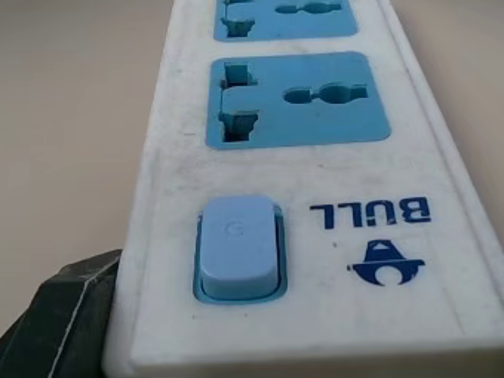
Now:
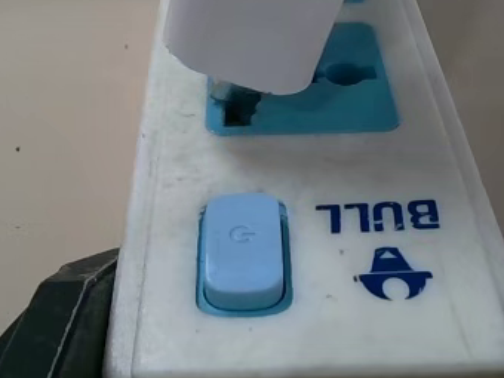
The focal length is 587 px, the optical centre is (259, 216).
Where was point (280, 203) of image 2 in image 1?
moved
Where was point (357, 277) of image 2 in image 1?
moved
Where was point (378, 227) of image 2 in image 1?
moved
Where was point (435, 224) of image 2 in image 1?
moved
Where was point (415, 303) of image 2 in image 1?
moved
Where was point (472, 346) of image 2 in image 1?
moved
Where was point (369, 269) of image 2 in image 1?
moved
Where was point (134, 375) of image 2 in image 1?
moved
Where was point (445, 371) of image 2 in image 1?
moved
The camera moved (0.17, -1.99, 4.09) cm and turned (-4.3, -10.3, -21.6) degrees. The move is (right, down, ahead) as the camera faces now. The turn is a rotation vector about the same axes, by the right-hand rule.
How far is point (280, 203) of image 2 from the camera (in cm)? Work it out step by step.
Match in image 1: it moved, so can't triangulate
Depth ≈ 8.7 cm
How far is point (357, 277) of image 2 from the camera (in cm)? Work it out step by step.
Match in image 1: it moved, so can't triangulate
Depth ≈ 7.9 cm
